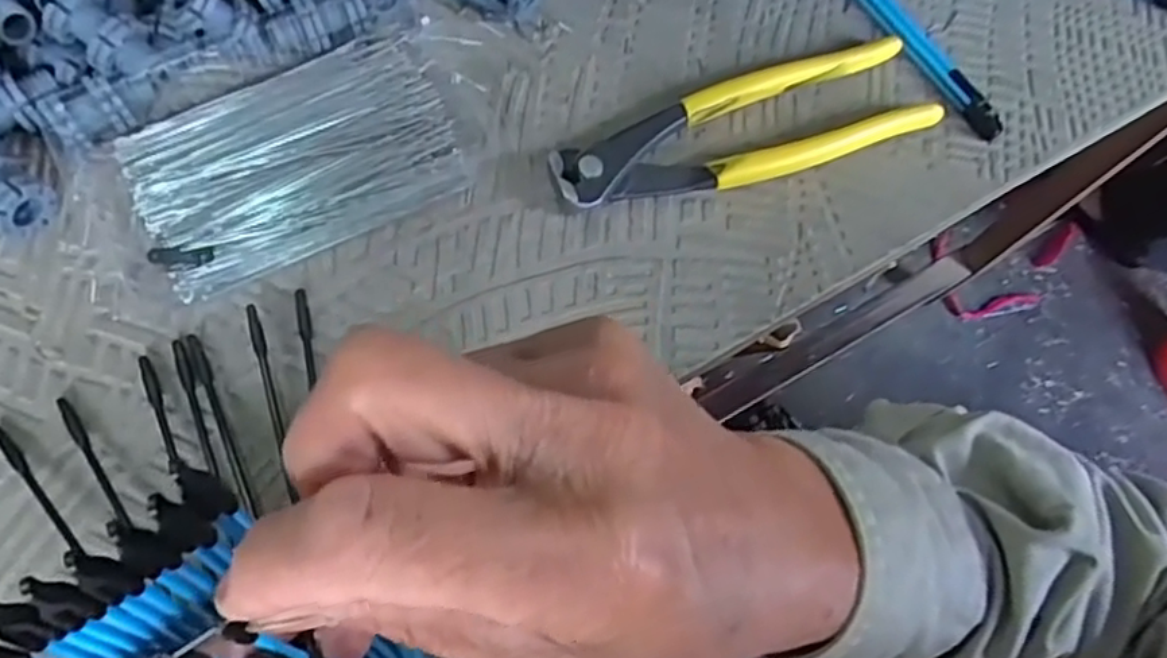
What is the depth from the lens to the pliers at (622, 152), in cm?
35.3
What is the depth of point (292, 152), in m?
0.330
